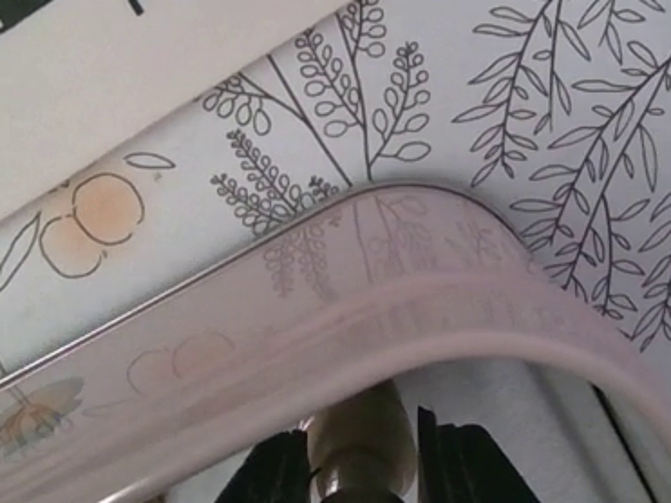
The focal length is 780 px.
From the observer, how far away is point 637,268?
0.386ft

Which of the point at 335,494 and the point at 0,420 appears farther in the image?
the point at 0,420

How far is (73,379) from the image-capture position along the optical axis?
107mm

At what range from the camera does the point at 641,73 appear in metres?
0.110

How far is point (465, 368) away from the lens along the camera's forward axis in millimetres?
119

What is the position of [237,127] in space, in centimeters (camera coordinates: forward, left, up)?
(11.1, 1.4, 1.8)

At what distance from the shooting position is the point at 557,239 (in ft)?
0.382

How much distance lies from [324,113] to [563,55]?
0.116ft

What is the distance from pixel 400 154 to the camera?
113mm

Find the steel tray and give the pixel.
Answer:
[442,299]

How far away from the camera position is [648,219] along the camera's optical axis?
0.116 meters

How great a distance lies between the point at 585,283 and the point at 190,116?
0.064 metres

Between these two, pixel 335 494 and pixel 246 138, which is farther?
pixel 246 138

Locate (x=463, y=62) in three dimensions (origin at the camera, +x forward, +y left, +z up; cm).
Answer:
(10.9, -1.8, 2.7)

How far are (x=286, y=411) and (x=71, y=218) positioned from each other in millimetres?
72

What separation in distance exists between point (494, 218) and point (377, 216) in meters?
0.020

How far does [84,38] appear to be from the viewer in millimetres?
106
